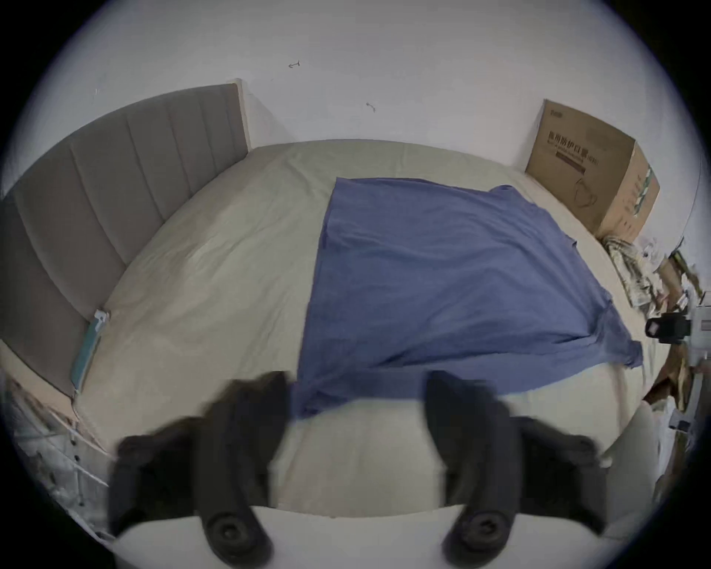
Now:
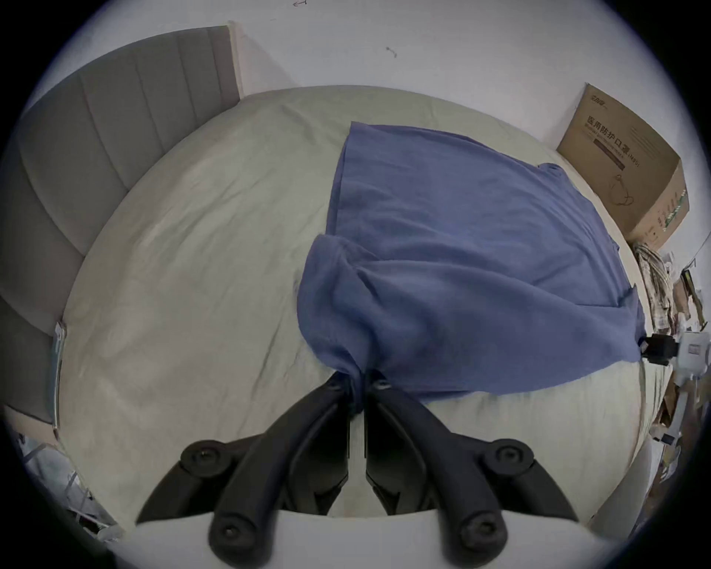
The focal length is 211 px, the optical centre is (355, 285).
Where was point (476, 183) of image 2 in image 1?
[422, 213]
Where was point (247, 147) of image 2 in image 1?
[264, 197]
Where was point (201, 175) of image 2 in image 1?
[233, 215]
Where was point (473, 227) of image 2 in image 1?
[413, 241]
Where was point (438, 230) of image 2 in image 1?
[388, 244]
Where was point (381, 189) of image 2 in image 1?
[354, 224]
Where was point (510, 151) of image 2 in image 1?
[465, 182]
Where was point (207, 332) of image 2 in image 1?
[250, 300]
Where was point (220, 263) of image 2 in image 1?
[257, 267]
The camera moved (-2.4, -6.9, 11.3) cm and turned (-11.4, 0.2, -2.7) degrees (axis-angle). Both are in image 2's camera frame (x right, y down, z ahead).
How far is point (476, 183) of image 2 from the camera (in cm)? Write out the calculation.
Match in image 1: (422, 213)
Lens distortion: too large to triangulate
Depth by eye ~ 22.9 cm
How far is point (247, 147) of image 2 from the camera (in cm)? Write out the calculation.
Match in image 1: (264, 197)
Lens distortion: too large to triangulate
Depth by eye ~ 25.7 cm
